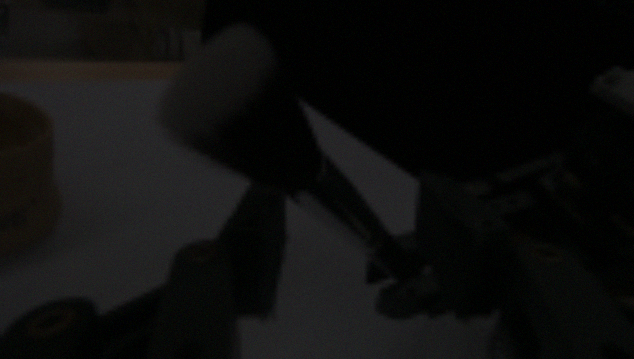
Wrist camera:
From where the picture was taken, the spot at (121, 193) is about 26.6cm away.
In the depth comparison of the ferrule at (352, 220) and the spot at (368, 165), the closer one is the ferrule at (352, 220).
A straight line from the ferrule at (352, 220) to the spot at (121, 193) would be 24.7cm long.
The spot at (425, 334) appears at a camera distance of 27.0cm.
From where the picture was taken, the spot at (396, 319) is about 13.5cm away.
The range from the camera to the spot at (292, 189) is 6.9cm.
